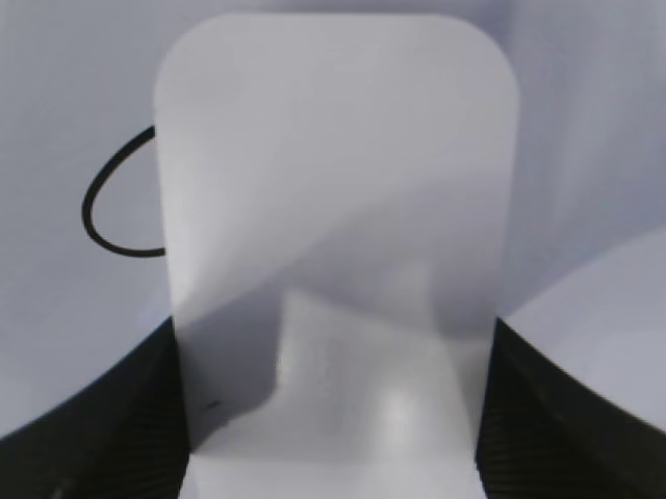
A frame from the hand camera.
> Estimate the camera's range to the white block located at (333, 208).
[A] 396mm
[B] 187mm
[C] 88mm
C
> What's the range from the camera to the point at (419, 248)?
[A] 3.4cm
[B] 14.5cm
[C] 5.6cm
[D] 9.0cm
D
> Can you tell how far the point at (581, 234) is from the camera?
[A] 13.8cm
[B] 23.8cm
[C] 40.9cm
A
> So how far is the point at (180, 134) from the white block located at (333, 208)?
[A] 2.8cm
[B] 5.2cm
A
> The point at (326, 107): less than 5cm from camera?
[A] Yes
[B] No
B
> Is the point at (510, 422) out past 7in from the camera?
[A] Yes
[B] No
B
